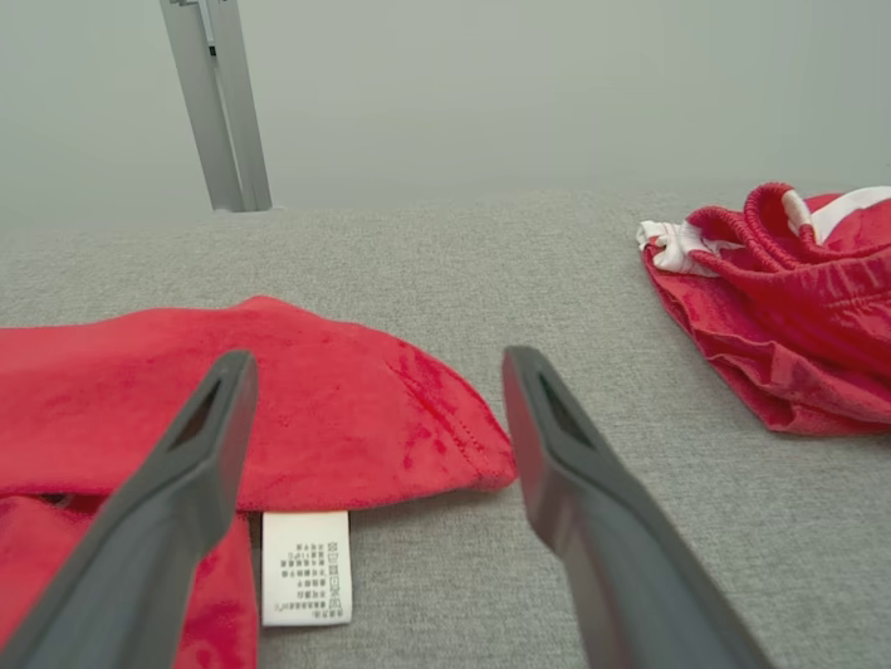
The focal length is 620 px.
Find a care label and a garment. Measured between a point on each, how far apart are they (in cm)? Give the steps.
Care label: pixel (303, 537), depth ≈ 18.7 cm
Garment: pixel (856, 315), depth ≈ 21.0 cm
Difference across the image ≈ 20.0 cm
Depth difference = 21.0 − 18.7 = 2.3 cm
Straight-line distance = √(difference across the image² + depth difference²) = √(20.0² + 2.3²) = 20.1 cm
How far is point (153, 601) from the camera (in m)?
0.07
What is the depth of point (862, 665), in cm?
16.0
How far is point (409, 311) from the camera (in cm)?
30.2
